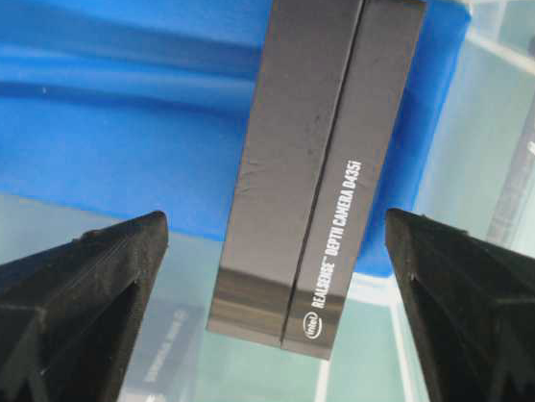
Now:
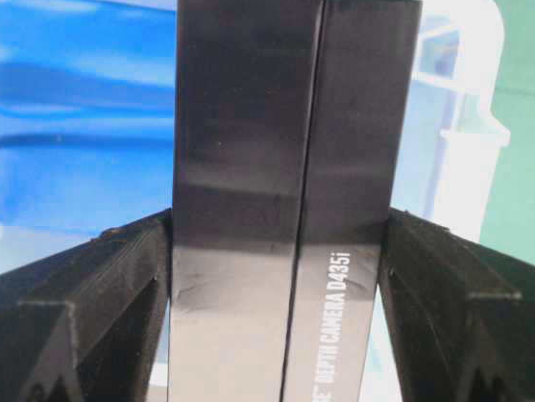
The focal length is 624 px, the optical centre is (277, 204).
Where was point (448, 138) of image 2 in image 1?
out of view
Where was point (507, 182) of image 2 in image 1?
out of view
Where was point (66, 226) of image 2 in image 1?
[55, 194]
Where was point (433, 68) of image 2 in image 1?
[526, 45]
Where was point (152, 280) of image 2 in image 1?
on the gripper
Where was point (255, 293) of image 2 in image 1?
out of view
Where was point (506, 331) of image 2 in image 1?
on the gripper
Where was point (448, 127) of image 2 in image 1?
out of view
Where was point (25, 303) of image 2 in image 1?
on the gripper
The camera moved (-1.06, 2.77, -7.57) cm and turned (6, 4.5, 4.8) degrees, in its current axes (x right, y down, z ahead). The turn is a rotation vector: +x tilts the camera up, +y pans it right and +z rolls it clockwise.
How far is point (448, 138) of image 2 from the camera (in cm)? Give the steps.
Match in image 1: out of view, so can't triangulate
Depth by eye ≈ 26.1 cm
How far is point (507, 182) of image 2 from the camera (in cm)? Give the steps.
Match in image 1: out of view, so can't triangulate
Depth by eye ≈ 42.1 cm
